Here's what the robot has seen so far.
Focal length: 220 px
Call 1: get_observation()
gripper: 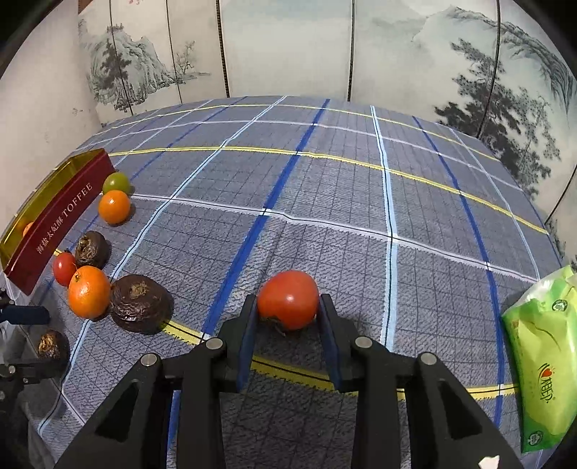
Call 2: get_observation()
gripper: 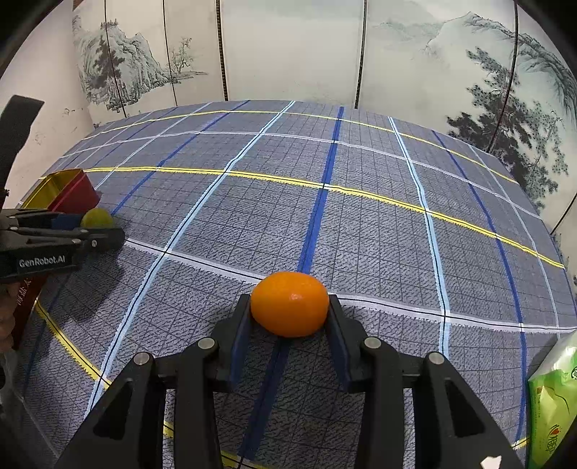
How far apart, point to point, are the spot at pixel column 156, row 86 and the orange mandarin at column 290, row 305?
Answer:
1398 mm
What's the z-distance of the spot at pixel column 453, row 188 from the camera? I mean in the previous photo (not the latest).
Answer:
208 mm
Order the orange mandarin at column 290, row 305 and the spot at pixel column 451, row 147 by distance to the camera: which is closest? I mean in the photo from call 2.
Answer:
The orange mandarin at column 290, row 305
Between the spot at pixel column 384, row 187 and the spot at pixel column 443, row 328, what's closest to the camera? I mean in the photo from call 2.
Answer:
The spot at pixel column 443, row 328
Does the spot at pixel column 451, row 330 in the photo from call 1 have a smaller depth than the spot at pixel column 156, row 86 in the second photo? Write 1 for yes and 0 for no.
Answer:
1
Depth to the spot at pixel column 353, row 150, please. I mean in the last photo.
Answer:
252 mm
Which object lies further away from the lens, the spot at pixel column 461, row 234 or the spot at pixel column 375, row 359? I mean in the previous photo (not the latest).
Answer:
The spot at pixel column 461, row 234
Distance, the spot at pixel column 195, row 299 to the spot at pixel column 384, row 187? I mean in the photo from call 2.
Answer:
195 mm
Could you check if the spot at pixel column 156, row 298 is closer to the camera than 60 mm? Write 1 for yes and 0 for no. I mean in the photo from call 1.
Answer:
0
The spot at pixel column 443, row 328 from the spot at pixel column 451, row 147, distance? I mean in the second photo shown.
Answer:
379 mm
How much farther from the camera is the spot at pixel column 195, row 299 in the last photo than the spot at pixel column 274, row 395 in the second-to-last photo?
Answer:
35 mm
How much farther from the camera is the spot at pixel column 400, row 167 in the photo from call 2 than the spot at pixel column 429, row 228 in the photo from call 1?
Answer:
68 mm
